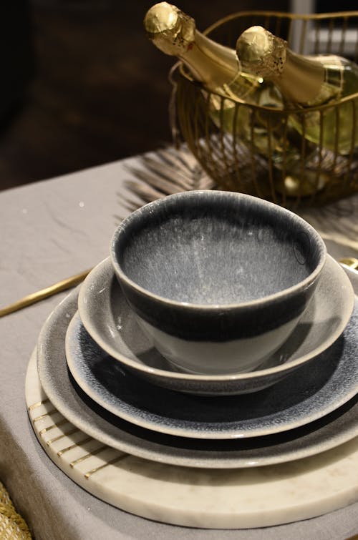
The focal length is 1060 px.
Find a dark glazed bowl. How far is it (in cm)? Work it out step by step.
Location: (218, 277)
Edge pixels: (112, 264), (314, 287)
Size in pixels = sqrt((314 - 112)^2 + (287 - 264)^2) = 203 px
Actual size ≈ 15.5 cm
Distance = focal length * actual size / size in pixels = 1060 * 15.5 / 203 = 80.9 cm
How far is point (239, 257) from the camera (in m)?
0.84
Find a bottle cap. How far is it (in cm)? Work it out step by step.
Location: (261, 52)
Edge pixels: (241, 33), (281, 71)
Size in pixels = sqrt((281 - 241)^2 + (71 - 33)^2) = 55 px
Actual size ≈ 4.7 cm
Distance = focal length * actual size / size in pixels = 1060 * 4.7 / 55 = 90.6 cm
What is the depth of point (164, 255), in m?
0.83
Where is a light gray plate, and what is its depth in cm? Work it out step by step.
Location: (157, 369)
Edge pixels: (89, 332), (342, 330)
Size in pixels = sqrt((342 - 89)^2 + (332 - 330)^2) = 253 px
Actual size ≈ 18.7 cm
Distance = focal length * actual size / size in pixels = 1060 * 18.7 / 253 = 78.3 cm
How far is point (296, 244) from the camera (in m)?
0.79
